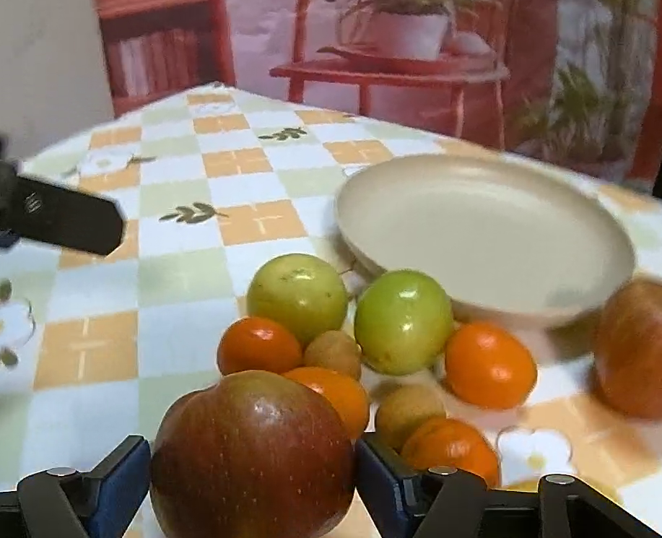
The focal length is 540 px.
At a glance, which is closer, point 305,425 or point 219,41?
point 305,425

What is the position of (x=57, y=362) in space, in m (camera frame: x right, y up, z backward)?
(-0.145, -0.048, -0.257)

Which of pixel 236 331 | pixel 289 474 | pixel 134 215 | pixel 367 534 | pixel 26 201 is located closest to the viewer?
pixel 289 474

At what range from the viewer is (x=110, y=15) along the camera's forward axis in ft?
2.527

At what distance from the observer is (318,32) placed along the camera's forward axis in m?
0.882

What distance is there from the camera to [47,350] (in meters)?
0.264

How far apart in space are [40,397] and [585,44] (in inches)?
45.66

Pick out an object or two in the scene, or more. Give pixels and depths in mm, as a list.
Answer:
- red apple (255, 469): 111 mm

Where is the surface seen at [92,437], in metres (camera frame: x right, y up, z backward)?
(-0.107, -0.076, -0.218)

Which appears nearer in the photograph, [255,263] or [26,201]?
[26,201]

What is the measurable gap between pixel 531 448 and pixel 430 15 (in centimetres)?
87.5

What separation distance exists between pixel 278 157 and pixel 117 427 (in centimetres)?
31.0

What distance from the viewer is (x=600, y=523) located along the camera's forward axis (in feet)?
0.244

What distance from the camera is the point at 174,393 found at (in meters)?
0.243

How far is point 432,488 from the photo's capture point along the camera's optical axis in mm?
96

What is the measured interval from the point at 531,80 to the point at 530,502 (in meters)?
1.094

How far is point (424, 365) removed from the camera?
24.3cm

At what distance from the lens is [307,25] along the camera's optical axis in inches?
34.27
